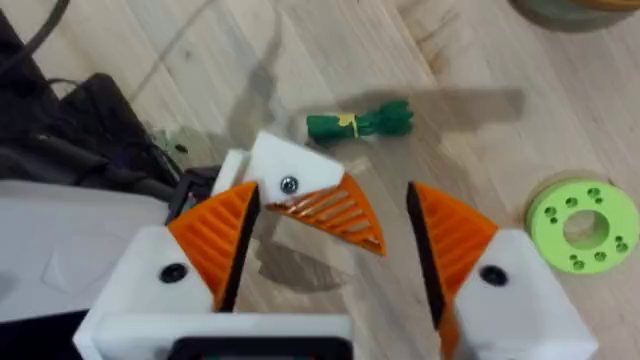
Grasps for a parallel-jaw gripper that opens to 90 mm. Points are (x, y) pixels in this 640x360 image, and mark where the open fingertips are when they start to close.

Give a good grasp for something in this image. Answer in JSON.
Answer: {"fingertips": [[357, 101], [362, 145]]}

